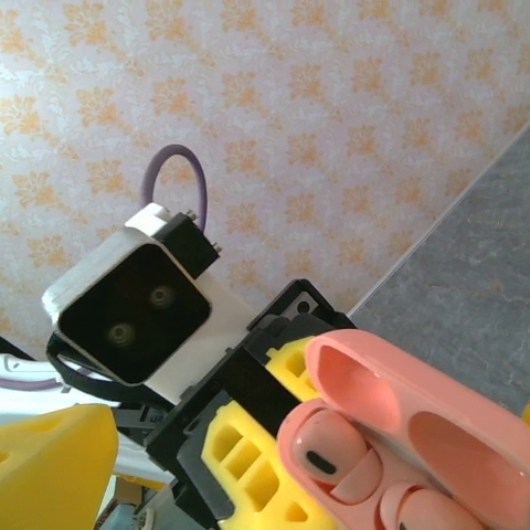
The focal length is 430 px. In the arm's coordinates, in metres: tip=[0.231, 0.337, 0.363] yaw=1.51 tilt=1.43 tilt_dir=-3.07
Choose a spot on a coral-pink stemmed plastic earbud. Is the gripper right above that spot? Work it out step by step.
Coral-pink stemmed plastic earbud: at (330, 449)
Going straight down, the gripper lands at: (320, 426)
Offset right in the image ~ 0.000 m
Offset up in the image ~ -0.004 m
Image right, in the arm's axes = (cos(yaw), sin(yaw)) = (cos(1.51), sin(1.51)) = (0.061, 0.998)
Image up, in the arm's axes = (-sin(yaw), cos(yaw)) = (-0.998, 0.061)
Move = offset right * image right + offset up * image up = 0.000 * (0.061, 0.998) + (-0.004) * (-0.998, 0.061) = (0.004, 0.000) m
New position = tip + move = (0.231, 0.337) + (0.004, 0.000) = (0.235, 0.337) m
Distance to move = sqrt(0.004**2 + 0.000**2) = 0.004 m
Lined up (within 0.02 m)? 0.004 < 0.02, so yes
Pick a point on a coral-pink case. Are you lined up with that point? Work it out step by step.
Coral-pink case: at (470, 449)
Going straight down, the gripper lands at: (320, 426)
Offset right in the image ~ 0.026 m
Offset up in the image ~ -0.008 m
Image right, in the arm's axes = (cos(yaw), sin(yaw)) = (cos(1.51), sin(1.51)) = (0.061, 0.998)
Image up, in the arm's axes = (-sin(yaw), cos(yaw)) = (-0.998, 0.061)
Move = offset right * image right + offset up * image up = 0.026 * (0.061, 0.998) + (-0.008) * (-0.998, 0.061) = (0.010, 0.025) m
New position = tip + move = (0.231, 0.337) + (0.010, 0.025) = (0.241, 0.362) m
Distance to move = sqrt(0.010**2 + 0.025**2) = 0.027 m
Lined up (within 0.02 m)? 0.027 >= 0.02, so no
